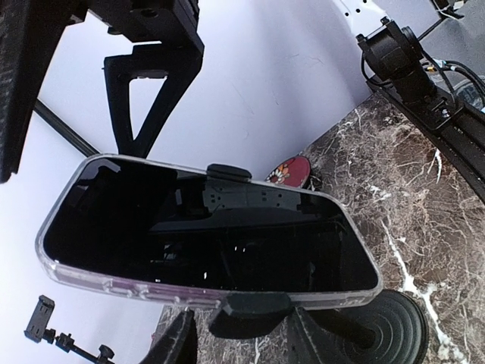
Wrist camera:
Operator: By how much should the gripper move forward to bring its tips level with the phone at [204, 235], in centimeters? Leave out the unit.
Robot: 2.8
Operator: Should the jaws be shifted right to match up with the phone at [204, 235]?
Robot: No.
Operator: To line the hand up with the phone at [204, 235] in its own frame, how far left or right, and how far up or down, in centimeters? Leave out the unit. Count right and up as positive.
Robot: (-1.6, 2.2)
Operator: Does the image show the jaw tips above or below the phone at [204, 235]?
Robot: Below.
